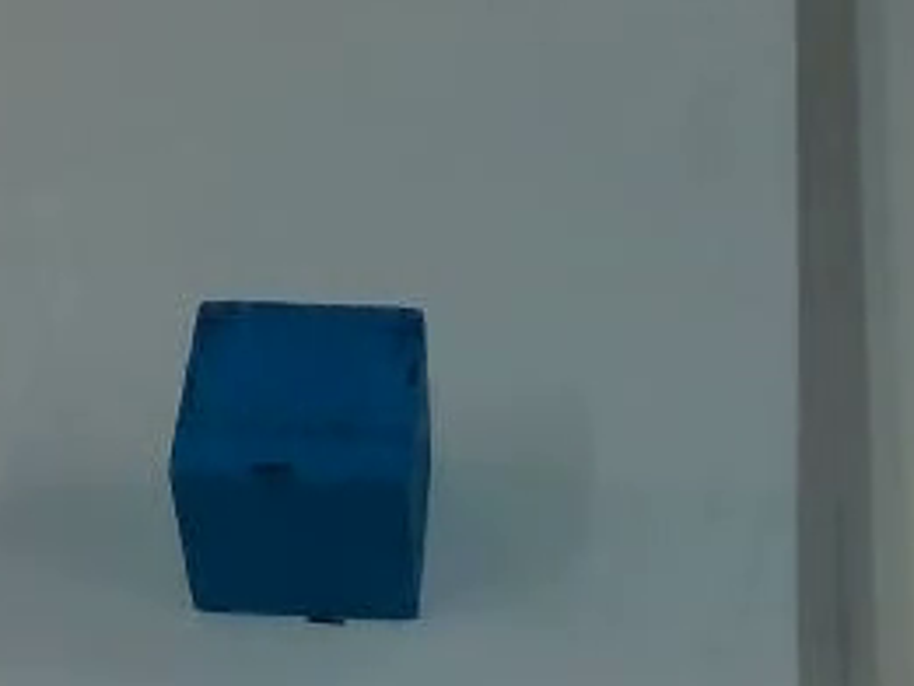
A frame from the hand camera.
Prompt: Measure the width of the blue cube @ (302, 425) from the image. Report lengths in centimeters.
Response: 5.2

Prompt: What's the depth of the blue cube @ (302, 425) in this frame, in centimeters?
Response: 43.4

